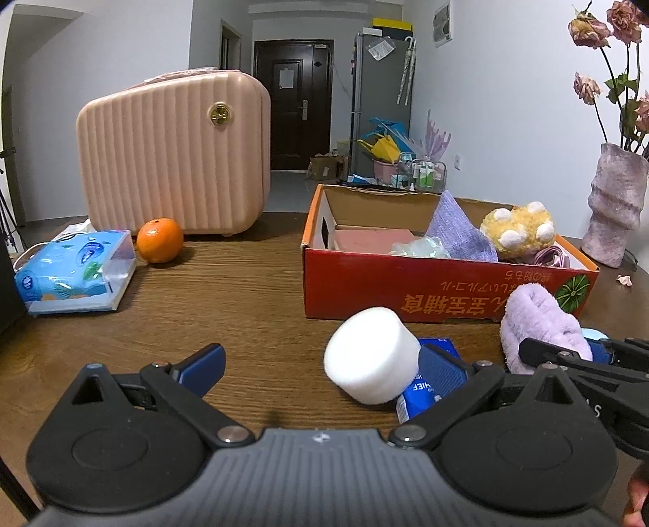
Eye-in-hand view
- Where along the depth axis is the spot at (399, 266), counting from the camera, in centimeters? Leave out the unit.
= 23.8
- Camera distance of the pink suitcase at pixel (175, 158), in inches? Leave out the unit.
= 13.8
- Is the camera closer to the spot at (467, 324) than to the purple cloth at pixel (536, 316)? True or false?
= false
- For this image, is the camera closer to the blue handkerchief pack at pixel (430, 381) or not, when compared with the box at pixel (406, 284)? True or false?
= true
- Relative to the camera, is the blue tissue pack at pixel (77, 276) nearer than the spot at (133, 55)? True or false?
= true
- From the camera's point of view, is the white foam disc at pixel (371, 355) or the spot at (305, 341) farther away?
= spot at (305, 341)
